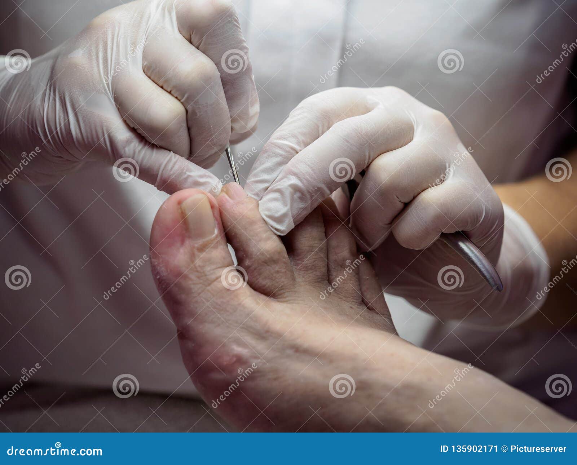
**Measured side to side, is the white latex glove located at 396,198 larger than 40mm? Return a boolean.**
true

